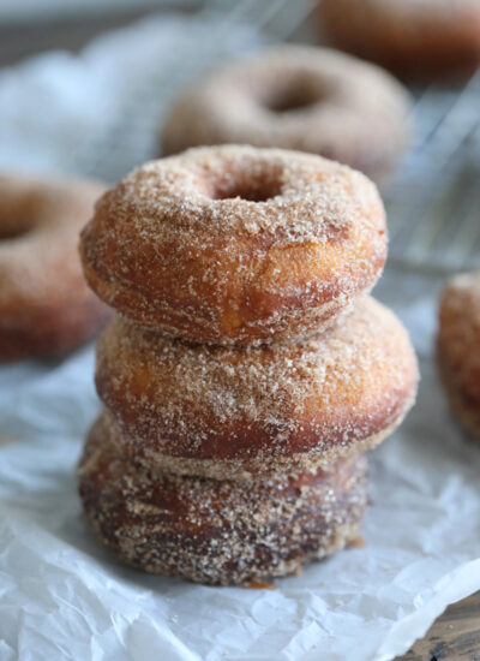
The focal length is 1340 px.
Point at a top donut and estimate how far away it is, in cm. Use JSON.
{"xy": [237, 244], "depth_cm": 35.6}
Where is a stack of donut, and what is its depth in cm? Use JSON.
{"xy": [238, 362], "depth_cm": 36.8}
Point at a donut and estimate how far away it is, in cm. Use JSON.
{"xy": [257, 395], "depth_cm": 36.5}
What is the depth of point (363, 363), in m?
0.375
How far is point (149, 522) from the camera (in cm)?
38.9
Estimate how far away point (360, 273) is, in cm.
36.3
